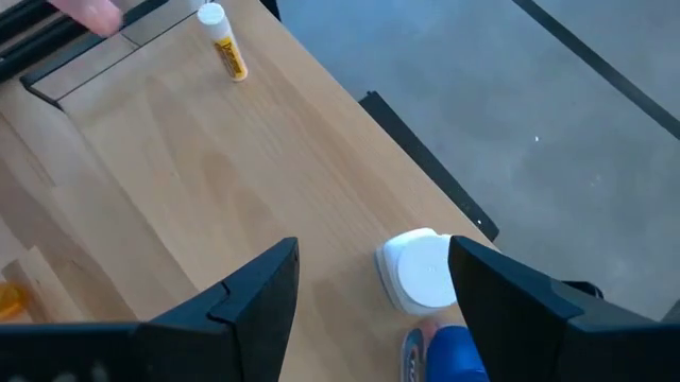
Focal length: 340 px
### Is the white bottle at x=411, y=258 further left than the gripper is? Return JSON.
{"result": false}

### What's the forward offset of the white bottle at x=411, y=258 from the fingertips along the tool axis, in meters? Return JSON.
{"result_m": 0.066}

